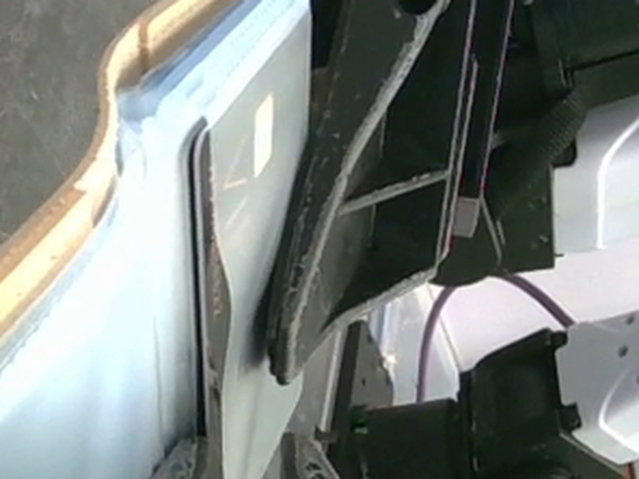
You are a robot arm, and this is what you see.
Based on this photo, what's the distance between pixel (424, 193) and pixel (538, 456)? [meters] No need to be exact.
0.31 m
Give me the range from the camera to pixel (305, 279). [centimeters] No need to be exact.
16 cm
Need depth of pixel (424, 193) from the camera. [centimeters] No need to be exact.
22 cm
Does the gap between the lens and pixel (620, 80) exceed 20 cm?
yes
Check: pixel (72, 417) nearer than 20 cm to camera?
yes
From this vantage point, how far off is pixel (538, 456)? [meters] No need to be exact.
0.49 m
